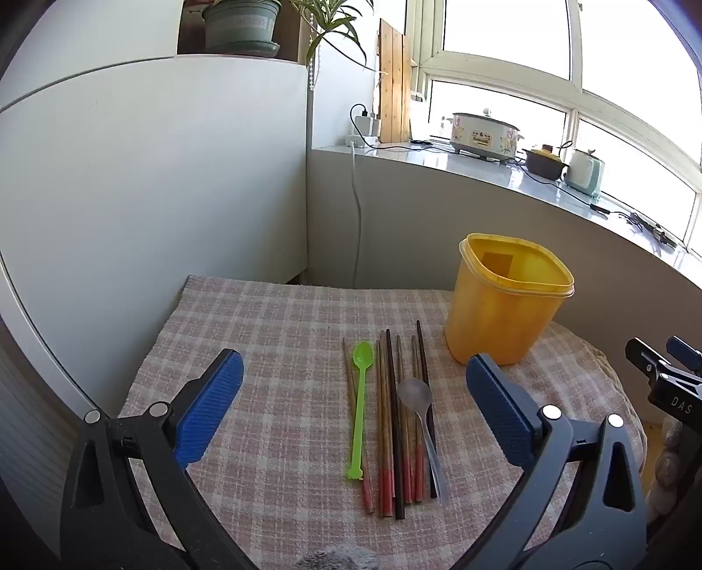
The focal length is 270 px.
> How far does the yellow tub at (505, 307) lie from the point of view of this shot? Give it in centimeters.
26.4 cm
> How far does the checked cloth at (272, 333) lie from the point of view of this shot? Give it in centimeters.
36.7 cm
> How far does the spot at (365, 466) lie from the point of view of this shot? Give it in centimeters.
21.7 cm
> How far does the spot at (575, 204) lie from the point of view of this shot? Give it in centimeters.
45.9 cm
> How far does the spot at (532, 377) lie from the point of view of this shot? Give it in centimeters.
30.8 cm
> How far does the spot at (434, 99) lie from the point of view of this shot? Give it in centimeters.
108.3 cm
